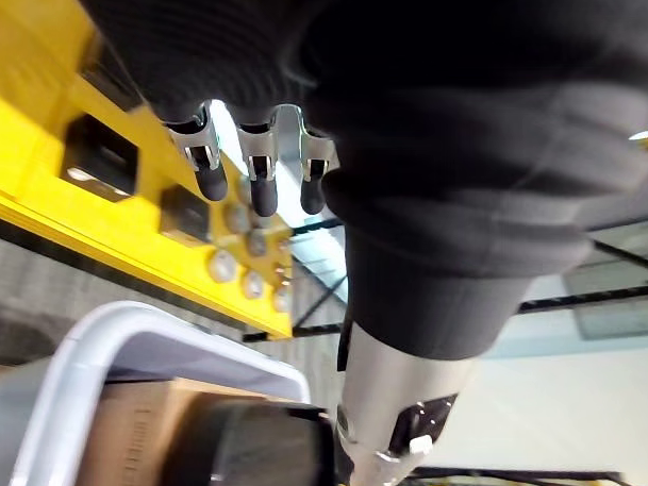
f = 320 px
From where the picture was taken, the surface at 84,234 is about 57.9 cm away.
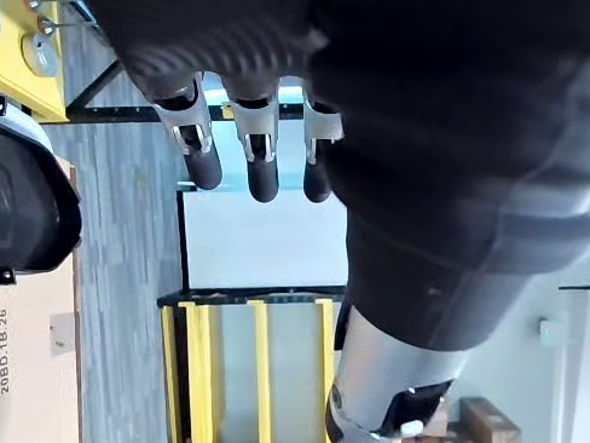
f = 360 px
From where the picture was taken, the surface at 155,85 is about 10.2 cm away.
